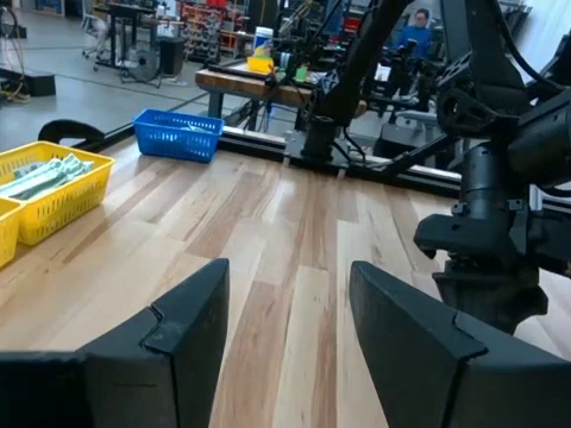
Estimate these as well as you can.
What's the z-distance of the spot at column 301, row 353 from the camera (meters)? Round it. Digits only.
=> 0.32
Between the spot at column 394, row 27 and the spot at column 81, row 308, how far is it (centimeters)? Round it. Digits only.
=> 56
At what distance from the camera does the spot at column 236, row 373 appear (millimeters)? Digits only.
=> 286
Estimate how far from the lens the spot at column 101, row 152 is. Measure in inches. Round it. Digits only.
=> 25
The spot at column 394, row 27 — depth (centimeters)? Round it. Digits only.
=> 59
